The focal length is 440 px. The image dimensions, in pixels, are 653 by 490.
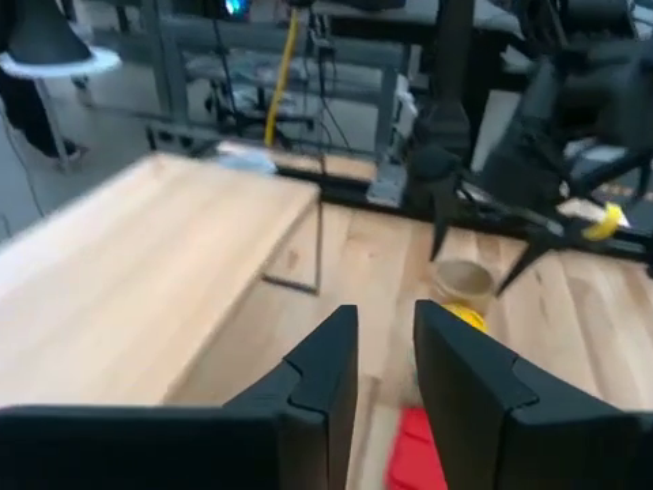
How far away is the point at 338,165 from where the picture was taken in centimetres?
86.0

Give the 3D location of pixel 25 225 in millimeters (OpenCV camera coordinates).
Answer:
(-1300, -85, 1946)

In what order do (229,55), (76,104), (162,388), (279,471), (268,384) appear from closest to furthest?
(279,471) → (268,384) → (162,388) → (229,55) → (76,104)

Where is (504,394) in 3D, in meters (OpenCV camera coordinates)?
(0.025, 0.021, 0.062)

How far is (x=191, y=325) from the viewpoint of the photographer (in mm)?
294

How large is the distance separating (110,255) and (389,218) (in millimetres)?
460

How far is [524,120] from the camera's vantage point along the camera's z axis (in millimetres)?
372

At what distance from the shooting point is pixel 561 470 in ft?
0.15

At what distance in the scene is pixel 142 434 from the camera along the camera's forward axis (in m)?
0.04

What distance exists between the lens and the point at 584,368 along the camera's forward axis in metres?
0.47

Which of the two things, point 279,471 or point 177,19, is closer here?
point 279,471

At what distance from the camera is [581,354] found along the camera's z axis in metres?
0.49

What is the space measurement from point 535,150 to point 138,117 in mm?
3143

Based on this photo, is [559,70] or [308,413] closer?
[308,413]

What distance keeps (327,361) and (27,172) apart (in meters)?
2.77

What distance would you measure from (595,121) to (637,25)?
9.7 cm

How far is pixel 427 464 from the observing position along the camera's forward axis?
0.29 metres
